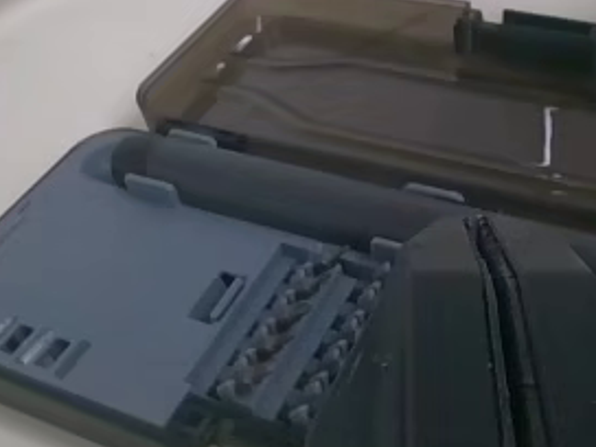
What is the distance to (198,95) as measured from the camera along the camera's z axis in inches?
10.82

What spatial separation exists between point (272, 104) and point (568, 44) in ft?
0.298

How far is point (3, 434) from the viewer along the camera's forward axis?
8.06 inches

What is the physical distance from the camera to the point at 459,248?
0.083m

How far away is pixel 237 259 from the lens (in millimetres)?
212

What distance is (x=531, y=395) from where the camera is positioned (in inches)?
2.53

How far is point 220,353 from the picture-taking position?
0.191m

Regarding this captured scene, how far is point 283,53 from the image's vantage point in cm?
28.4

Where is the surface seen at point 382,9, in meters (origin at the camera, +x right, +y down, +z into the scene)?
(0.028, -0.071, 0.281)

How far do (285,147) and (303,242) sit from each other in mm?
39

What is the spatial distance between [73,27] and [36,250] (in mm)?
139

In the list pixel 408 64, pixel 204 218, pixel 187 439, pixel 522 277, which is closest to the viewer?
pixel 522 277

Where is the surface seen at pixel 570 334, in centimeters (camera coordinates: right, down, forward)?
(2.2, 0.9, 6.9)

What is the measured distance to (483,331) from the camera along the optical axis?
70 millimetres

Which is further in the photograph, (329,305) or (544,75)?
(544,75)

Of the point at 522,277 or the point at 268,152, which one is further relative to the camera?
the point at 268,152

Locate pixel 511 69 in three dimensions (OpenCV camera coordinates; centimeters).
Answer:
(6.5, -4.7, 25.6)

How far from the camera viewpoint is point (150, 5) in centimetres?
33.9

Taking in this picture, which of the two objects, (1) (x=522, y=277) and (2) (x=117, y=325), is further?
(2) (x=117, y=325)

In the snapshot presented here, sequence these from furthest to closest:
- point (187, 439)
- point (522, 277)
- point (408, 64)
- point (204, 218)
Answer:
point (408, 64) → point (204, 218) → point (187, 439) → point (522, 277)

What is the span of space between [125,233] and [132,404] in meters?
0.054

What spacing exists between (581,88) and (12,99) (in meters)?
0.192

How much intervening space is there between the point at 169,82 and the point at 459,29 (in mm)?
94
